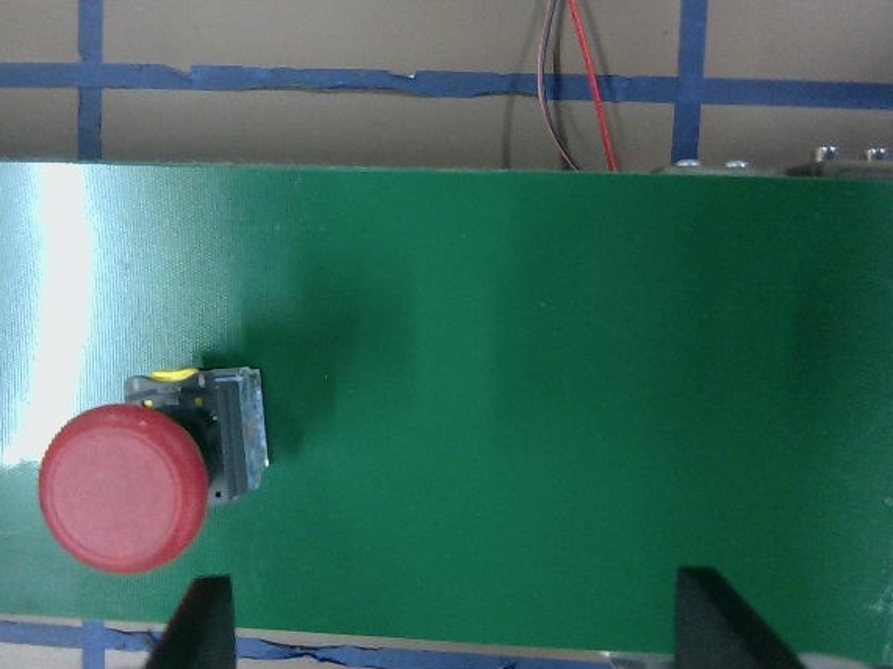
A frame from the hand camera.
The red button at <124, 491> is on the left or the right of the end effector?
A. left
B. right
A.
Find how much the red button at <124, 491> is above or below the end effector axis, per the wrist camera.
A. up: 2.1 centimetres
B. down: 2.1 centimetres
A.
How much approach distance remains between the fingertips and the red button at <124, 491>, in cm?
0.6 centimetres.
